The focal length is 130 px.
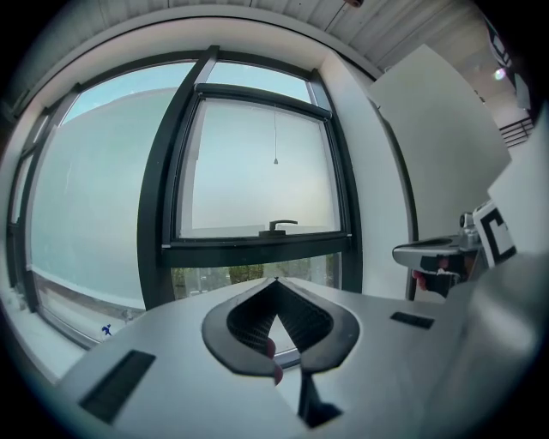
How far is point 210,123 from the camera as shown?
0.556m

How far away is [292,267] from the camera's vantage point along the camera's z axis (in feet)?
2.087

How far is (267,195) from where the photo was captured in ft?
1.988

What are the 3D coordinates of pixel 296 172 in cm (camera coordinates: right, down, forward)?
(11.3, -24.4, 67.7)

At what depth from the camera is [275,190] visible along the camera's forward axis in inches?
24.56

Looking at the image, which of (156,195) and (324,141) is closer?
(156,195)

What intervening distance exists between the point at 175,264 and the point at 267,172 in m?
0.564

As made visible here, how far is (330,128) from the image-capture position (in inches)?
28.14

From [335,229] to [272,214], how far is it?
14.97 inches

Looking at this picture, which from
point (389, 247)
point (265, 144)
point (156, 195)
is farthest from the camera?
point (265, 144)

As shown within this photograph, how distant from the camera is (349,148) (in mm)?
679

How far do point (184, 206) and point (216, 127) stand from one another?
0.441 meters

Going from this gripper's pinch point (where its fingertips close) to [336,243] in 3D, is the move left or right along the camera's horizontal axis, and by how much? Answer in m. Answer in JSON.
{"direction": "right", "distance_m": 0.304}

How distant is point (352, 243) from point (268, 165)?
612mm

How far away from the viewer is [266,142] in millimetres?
644

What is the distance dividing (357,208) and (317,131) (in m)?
0.593

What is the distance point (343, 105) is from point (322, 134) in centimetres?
26.0

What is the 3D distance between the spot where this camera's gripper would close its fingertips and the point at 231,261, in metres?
0.407

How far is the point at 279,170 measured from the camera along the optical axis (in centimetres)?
64.5

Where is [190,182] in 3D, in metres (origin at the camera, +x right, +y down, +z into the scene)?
(-0.372, -0.156, 0.501)

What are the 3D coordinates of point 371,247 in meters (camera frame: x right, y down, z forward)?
(0.491, 0.152, 0.564)

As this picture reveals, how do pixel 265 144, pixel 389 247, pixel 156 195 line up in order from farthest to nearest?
pixel 265 144
pixel 389 247
pixel 156 195

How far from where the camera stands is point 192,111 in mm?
457

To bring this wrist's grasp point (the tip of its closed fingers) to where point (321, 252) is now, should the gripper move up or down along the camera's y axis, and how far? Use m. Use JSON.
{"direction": "down", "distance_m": 0.114}

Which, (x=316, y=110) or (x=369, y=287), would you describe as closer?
(x=369, y=287)

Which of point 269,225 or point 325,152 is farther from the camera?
point 325,152

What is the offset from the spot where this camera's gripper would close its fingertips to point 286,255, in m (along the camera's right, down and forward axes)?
(0.040, 0.109, 0.422)
